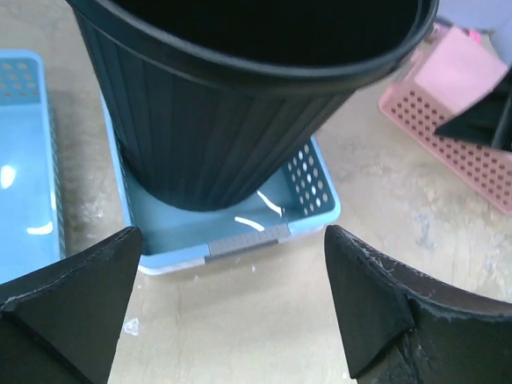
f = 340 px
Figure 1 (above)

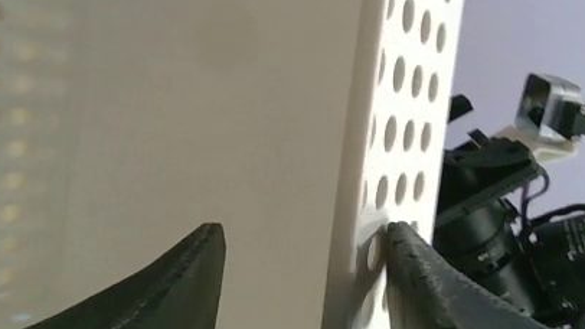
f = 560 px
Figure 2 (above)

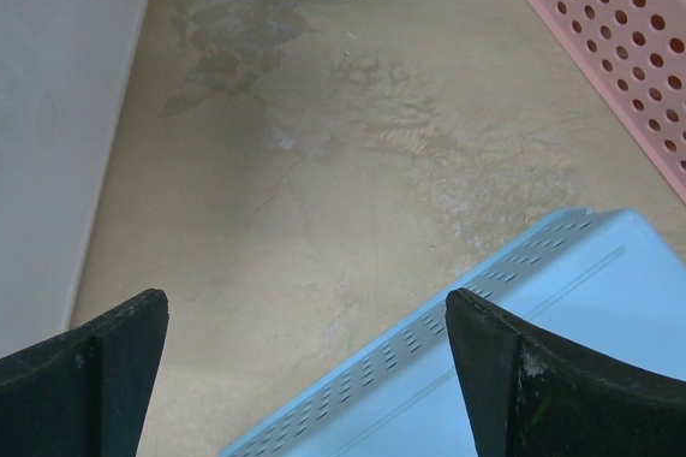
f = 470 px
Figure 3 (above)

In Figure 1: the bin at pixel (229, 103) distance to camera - 0.176 metres
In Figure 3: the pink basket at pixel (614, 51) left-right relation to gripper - Right
